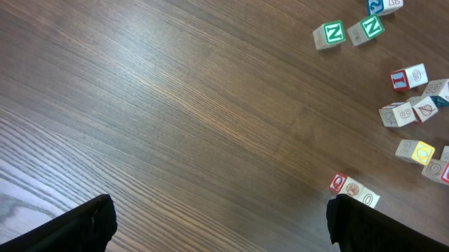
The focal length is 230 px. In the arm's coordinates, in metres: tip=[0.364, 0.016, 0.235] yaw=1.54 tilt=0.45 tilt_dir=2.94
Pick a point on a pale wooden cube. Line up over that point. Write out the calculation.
Pale wooden cube: at (396, 113)
Where the gripper would land: (210, 146)
Offset right in the image ≈ 0.273 m
Offset up in the image ≈ 0.053 m
Image right, in the arm's axes = (cos(yaw), sin(yaw)) = (cos(1.54), sin(1.54)) = (0.031, 1.000)
Image up, in the arm's axes = (-sin(yaw), cos(yaw)) = (-1.000, 0.031)
Move = offset right × image right + offset up × image up = 0.273 × (0.031, 1.000) + 0.053 × (-1.000, 0.031) = (-0.045, 0.275) m
Target = tip + move = (0.364, 0.016) + (-0.045, 0.275) = (0.319, 0.291) m
Distance to move = √((-0.045)² + 0.275²) = 0.279 m
Lined up before moving (within 0.02 m)? 0.279 ≥ 0.02, so no
